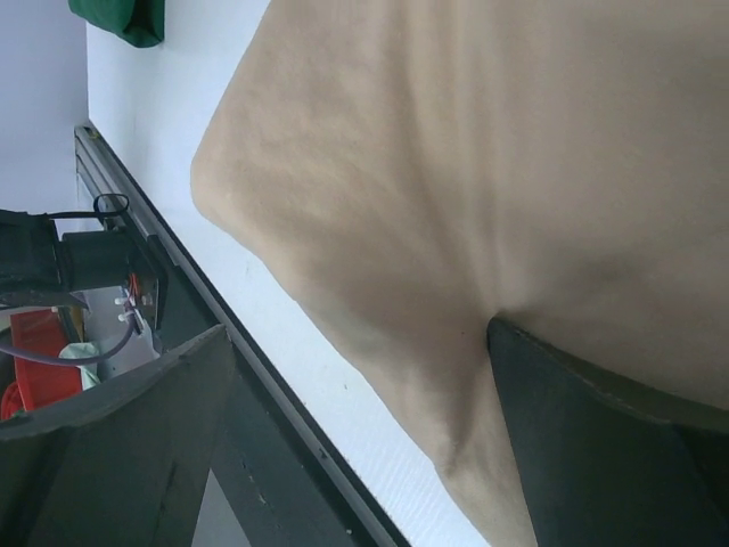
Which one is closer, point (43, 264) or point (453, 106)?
point (453, 106)

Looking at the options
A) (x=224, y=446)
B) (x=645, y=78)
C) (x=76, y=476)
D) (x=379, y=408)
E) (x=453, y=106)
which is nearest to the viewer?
(x=76, y=476)

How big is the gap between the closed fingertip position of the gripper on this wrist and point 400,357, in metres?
0.03

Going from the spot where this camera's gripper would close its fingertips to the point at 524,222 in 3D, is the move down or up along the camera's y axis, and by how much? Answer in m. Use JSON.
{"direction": "up", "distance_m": 0.037}

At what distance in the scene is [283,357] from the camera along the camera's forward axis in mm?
286

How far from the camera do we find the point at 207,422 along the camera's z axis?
12.5cm

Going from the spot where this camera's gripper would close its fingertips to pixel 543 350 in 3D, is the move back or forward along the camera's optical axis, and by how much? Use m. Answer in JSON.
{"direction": "back", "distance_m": 0.037}

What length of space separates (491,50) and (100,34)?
1.761ft

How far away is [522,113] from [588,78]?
22 mm

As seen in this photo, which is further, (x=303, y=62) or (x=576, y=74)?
(x=303, y=62)

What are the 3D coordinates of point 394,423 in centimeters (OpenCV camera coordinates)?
(1.5, 7.0, 21.6)

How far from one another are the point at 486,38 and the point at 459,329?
0.10 m

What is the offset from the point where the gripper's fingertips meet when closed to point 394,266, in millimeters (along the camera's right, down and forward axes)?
(13, -23, 30)

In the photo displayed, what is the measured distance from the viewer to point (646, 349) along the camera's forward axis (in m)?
0.12

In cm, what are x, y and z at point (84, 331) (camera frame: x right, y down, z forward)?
(-52.4, 9.6, 83.1)

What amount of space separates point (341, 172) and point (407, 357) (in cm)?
8.0

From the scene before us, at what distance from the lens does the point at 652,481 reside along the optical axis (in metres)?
0.07

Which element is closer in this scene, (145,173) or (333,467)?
(333,467)

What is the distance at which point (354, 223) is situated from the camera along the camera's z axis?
0.609 feet

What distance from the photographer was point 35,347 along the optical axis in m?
0.78

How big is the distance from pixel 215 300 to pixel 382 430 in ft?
0.65

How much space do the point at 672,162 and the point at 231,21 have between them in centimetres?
26.5

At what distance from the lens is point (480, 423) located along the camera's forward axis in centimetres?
16.3

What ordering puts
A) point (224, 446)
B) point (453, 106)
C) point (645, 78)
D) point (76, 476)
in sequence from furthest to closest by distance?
1. point (224, 446)
2. point (453, 106)
3. point (645, 78)
4. point (76, 476)

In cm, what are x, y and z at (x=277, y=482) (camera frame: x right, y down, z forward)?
(-6.0, 14.1, 30.8)

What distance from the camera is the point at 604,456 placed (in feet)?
0.26

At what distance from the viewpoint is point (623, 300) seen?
0.13 m
